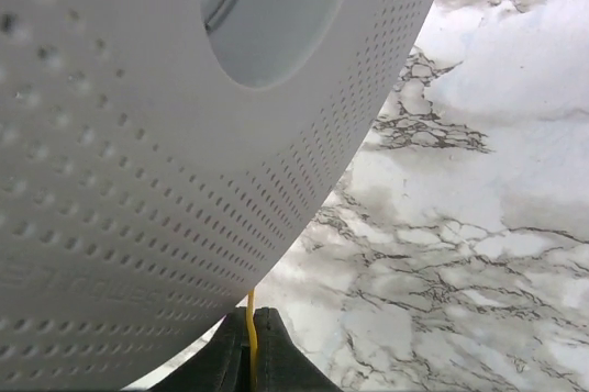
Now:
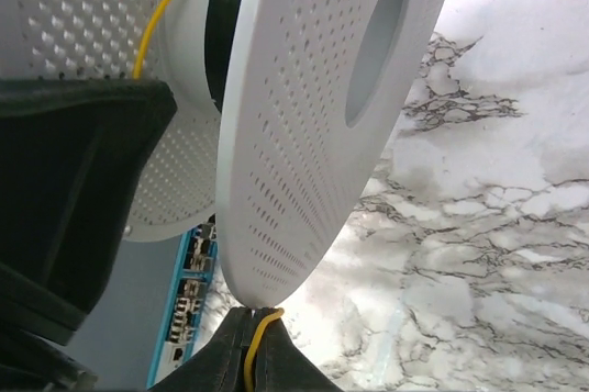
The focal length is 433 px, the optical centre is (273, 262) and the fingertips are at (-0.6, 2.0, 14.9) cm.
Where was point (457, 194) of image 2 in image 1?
[413, 222]
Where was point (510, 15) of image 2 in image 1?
[492, 47]
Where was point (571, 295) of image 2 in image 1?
[510, 344]
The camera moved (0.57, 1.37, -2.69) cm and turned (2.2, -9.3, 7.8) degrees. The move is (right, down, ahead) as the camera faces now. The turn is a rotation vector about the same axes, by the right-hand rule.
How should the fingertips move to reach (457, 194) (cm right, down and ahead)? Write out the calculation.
Match in image 1: (413, 222)
Lens distortion: small
With the camera's turn undone = (413, 222) rotated by (-2.2, 9.3, -7.8) degrees = (489, 212)
Shift in x = 489 - 457 = 32 px
Pixels from centre = 489 - 273 = 216 px
Depth = (focal length × move right - pixels from centre × move ahead) / shift = (433 × 0.57 - 216 × (-2.69)) / 32 = (246.81 - (-581.04)) / 32 = 827.85 / 32 = 25.9 cm
Right of the camera = (x - centre x) × depth / focal length = (457 - 273) × 25.9 / 433 = 11.0 cm
Down from the camera = (y - centre y) × depth / focal length = (194 - 262) × 25.9 / 433 = -4.1 cm
From the fingertips = (right, down, depth) - fingertips = (11.0, -4.1, 25.9) - (-0.6, 2.0, 14.9) = (11.6, -6.1, 11.0) cm
Is that point where the fingertips would close? no
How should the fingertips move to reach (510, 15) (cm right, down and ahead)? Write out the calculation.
Match in image 1: (492, 47)
Lens distortion: small
With the camera's turn undone = (492, 47) rotated by (-2.2, 9.3, -7.8) degrees = (549, 13)
Shift in x = 549 - 510 = 39 px
Pixels from centre = 549 - 273 = 276 px
Depth = (focal length × move right - pixels from centre × move ahead) / shift = (433 × 0.57 - 276 × (-2.69)) / 39 = (246.81 - (-742.44)) / 39 = 989.25 / 39 = 25.4 cm
Right of the camera ≈ 14.1 cm
Down from the camera ≈ -14.7 cm
From the fingertips = (right, down, depth) - fingertips = (14.1, -14.7, 25.4) - (-0.6, 2.0, 14.9) = (14.7, -16.7, 10.5) cm
Is that point where the fingertips would close? no
